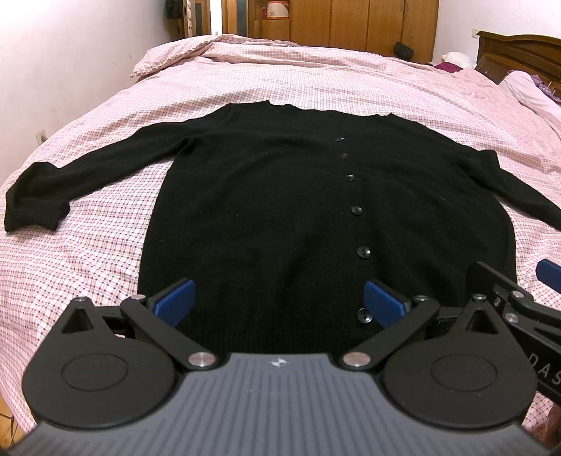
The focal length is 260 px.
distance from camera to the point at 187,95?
About 0.572 m.
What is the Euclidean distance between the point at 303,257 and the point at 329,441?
About 0.190 m.
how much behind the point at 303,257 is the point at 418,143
About 0.173 m.
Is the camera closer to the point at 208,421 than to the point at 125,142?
Yes.
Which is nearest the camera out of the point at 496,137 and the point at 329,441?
The point at 329,441.
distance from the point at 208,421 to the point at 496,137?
About 0.717 m.
